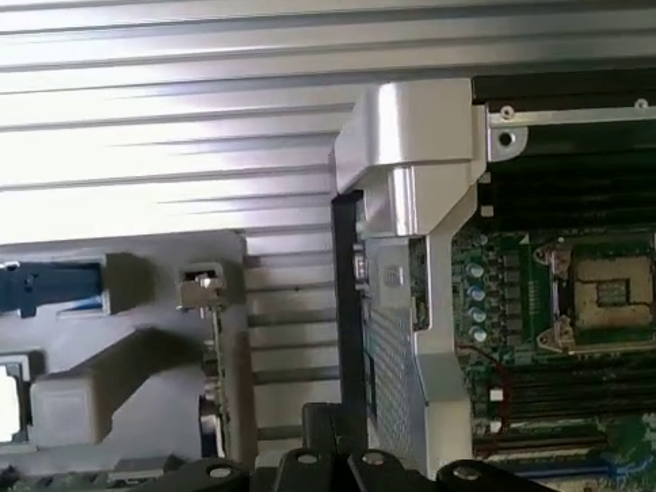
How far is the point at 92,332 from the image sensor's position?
340 millimetres

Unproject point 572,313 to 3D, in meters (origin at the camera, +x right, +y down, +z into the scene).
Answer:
(0.160, 0.045, 0.360)

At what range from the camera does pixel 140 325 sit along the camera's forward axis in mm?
343

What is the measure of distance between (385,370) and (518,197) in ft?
0.51

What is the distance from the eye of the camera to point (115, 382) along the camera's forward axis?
0.766 feet

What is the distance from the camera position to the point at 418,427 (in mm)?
209

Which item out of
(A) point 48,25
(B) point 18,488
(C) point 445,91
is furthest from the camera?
(A) point 48,25

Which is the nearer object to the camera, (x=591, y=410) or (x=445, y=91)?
(x=445, y=91)

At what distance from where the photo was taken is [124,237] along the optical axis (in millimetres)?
348

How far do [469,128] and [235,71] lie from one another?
0.688 ft

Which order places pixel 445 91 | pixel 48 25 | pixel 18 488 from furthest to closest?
pixel 48 25 → pixel 18 488 → pixel 445 91

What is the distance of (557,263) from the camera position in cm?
35.8

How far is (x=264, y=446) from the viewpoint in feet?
1.19

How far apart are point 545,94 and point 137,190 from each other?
256 millimetres

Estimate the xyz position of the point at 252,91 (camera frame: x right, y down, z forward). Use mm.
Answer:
(-51, -103, 359)

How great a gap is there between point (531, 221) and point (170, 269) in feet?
0.78

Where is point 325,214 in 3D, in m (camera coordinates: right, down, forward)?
(-0.002, -0.021, 0.363)

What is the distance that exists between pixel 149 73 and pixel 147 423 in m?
0.23

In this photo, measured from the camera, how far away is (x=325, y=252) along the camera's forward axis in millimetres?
363

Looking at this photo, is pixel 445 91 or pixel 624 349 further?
pixel 624 349

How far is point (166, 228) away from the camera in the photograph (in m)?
0.35

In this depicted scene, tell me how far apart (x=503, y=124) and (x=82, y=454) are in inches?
12.73

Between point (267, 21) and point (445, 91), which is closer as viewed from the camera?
point (445, 91)
